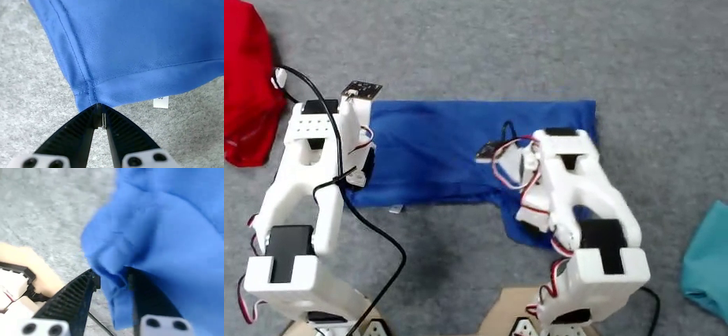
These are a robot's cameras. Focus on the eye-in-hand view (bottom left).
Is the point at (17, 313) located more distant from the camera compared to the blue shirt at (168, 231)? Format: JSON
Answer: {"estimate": true}
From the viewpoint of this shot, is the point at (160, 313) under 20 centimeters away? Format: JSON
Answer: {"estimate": true}
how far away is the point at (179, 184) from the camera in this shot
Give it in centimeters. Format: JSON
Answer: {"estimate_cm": 7.3}
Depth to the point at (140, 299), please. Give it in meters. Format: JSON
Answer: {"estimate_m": 0.093}
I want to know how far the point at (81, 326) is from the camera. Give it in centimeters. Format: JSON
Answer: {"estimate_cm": 9.2}
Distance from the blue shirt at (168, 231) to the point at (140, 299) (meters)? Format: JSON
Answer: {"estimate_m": 0.042}
